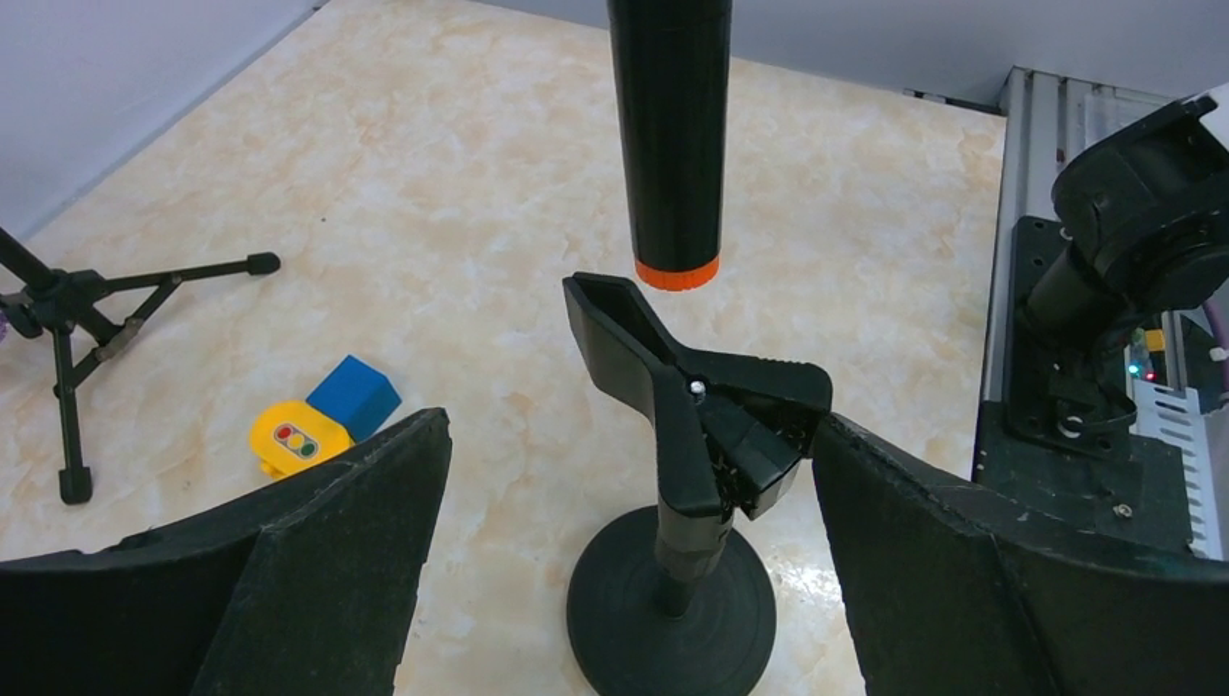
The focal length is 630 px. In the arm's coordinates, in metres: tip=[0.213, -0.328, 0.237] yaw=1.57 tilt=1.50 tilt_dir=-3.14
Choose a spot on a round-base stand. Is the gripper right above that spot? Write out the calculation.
Round-base stand: pixel (651, 653)
Where the gripper would land: (638, 627)
Error right in the image ≈ 0.007 m
Error up in the image ≈ -0.012 m
Image right, in the arm's axes = (cos(yaw), sin(yaw)) = (cos(1.57), sin(1.57)) = (0.001, 1.000)
Image up, in the arm's axes = (-sin(yaw), cos(yaw)) = (-1.000, 0.001)
Move = error right × image right + error up × image up = 0.007 × (0.001, 1.000) + (-0.012) × (-1.000, 0.001) = (0.012, 0.007) m
New position = tip + move = (0.213, -0.328) + (0.012, 0.007) = (0.225, -0.321) m
Distance to move = √(0.012² + 0.007²) = 0.014 m
Lined up (within 0.02 m)? 0.014 < 0.02, so yes
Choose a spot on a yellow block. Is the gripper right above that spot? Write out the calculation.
Yellow block: pixel (296, 438)
Where the gripper would land: (638, 627)
Error right in the image ≈ -0.194 m
Error up in the image ≈ 0.095 m
Image right, in the arm's axes = (cos(yaw), sin(yaw)) = (cos(1.57), sin(1.57)) = (0.001, 1.000)
Image up, in the arm's axes = (-sin(yaw), cos(yaw)) = (-1.000, 0.001)
Move = error right × image right + error up × image up = -0.194 × (0.001, 1.000) + 0.095 × (-1.000, 0.001) = (-0.095, -0.194) m
New position = tip + move = (0.213, -0.328) + (-0.095, -0.194) = (0.118, -0.522) m
Distance to move = √((-0.095)² + (-0.194)²) = 0.216 m
Lined up (within 0.02 m)? 0.216 ≥ 0.02, so no
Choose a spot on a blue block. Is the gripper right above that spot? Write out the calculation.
Blue block: pixel (355, 398)
Where the gripper would land: (638, 627)
Error right in the image ≈ -0.166 m
Error up in the image ≈ 0.121 m
Image right, in the arm's axes = (cos(yaw), sin(yaw)) = (cos(1.57), sin(1.57)) = (0.001, 1.000)
Image up, in the arm's axes = (-sin(yaw), cos(yaw)) = (-1.000, 0.001)
Move = error right × image right + error up × image up = -0.166 × (0.001, 1.000) + 0.121 × (-1.000, 0.001) = (-0.121, -0.166) m
New position = tip + move = (0.213, -0.328) + (-0.121, -0.166) = (0.092, -0.494) m
Distance to move = √((-0.121)² + (-0.166)²) = 0.205 m
Lined up (within 0.02 m)? 0.205 ≥ 0.02, so no
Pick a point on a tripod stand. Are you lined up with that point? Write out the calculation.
Tripod stand: pixel (52, 308)
Where the gripper would land: (638, 627)
Error right in the image ≈ -0.344 m
Error up in the image ≈ 0.161 m
Image right, in the arm's axes = (cos(yaw), sin(yaw)) = (cos(1.57), sin(1.57)) = (0.001, 1.000)
Image up, in the arm's axes = (-sin(yaw), cos(yaw)) = (-1.000, 0.001)
Move = error right × image right + error up × image up = -0.344 × (0.001, 1.000) + 0.161 × (-1.000, 0.001) = (-0.161, -0.344) m
New position = tip + move = (0.213, -0.328) + (-0.161, -0.344) = (0.052, -0.672) m
Distance to move = √((-0.161)² + (-0.344)²) = 0.380 m
Lined up (within 0.02 m)? 0.380 ≥ 0.02, so no
